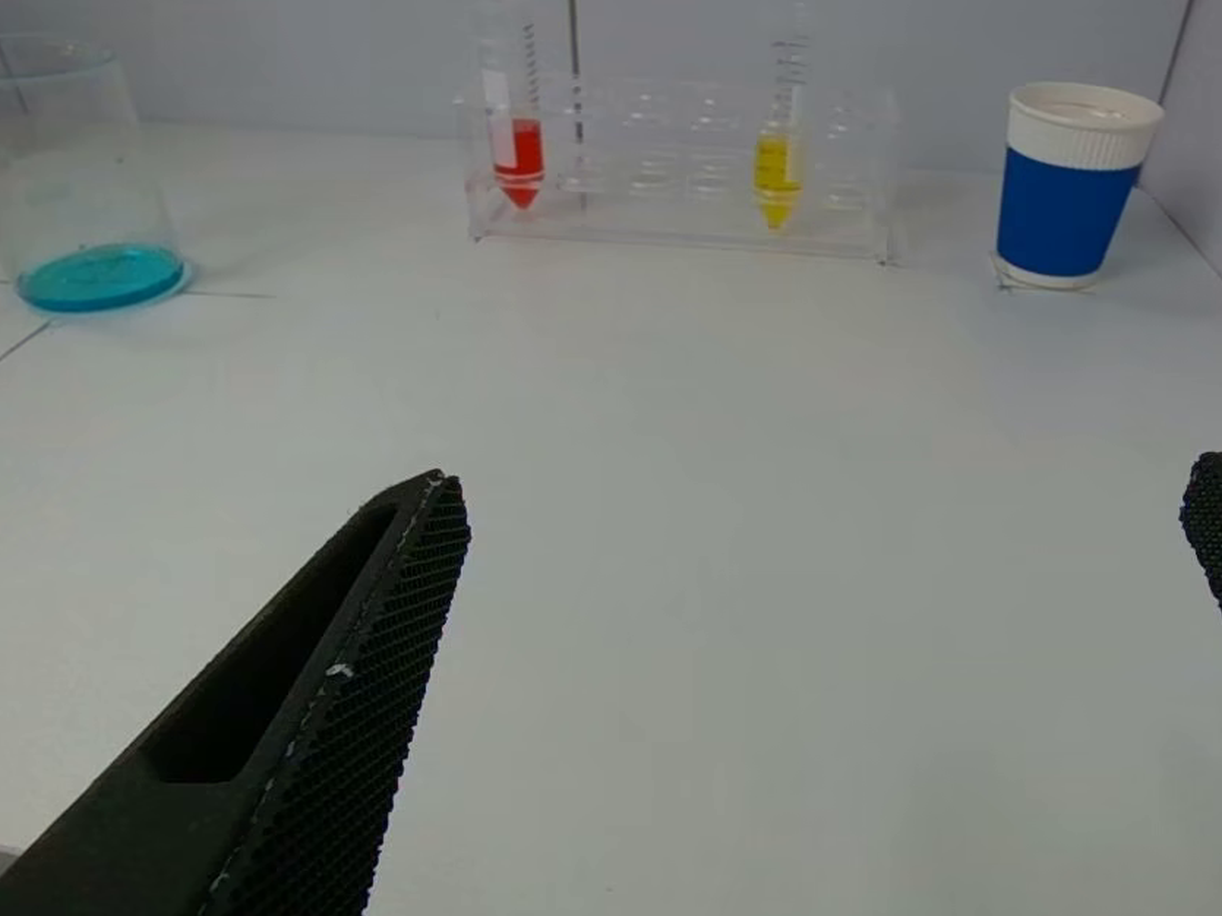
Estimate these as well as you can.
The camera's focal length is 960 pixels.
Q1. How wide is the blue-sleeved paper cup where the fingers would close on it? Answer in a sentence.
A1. Measured across, the blue-sleeved paper cup comes to 6.2 centimetres.

